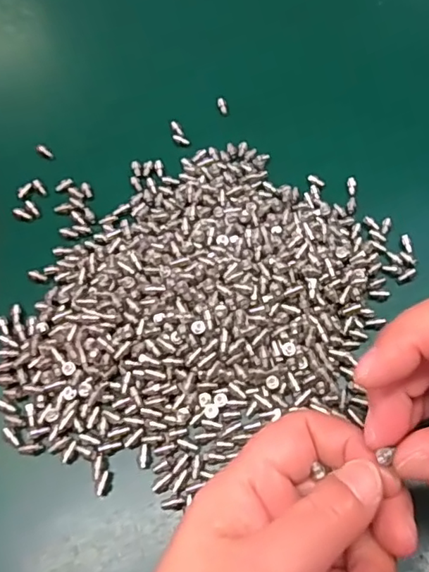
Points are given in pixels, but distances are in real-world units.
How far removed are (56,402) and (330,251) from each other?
14.7 cm

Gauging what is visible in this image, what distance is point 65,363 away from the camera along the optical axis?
0.901 ft

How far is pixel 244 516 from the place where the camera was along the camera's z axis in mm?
193

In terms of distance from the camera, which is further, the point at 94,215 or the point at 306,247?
the point at 94,215

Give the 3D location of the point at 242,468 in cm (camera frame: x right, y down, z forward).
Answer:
(1.2, 6.4, 20.5)

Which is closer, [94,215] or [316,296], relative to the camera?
[316,296]

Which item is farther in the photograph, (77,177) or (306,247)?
(77,177)

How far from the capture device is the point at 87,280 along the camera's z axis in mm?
291

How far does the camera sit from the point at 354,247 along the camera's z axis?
284 millimetres

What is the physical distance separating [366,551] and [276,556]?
3.9 centimetres

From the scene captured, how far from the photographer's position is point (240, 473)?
8.00 inches

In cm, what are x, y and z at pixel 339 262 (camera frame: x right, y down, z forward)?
(6.4, -1.3, 27.4)

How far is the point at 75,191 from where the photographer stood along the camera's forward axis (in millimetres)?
319

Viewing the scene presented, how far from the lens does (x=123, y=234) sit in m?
0.30

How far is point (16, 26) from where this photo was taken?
391mm

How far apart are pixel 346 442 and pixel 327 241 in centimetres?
11.2

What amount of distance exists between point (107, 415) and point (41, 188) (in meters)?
0.14

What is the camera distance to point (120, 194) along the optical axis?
316 mm

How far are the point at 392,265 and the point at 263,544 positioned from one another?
0.16 meters

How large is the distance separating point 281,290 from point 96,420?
102mm

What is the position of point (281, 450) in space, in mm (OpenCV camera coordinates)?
(26, 59, 207)
